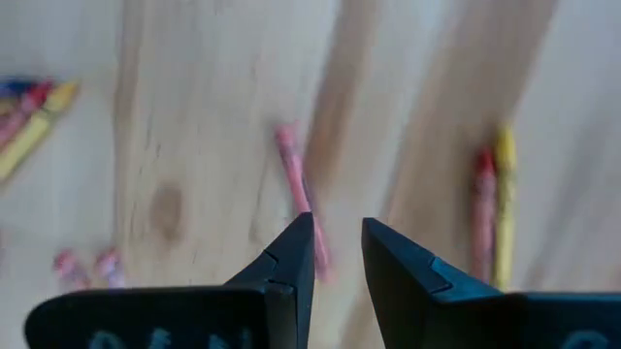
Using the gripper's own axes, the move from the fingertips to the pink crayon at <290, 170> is 23 mm to the left, 4 mm up and 50 mm forward.
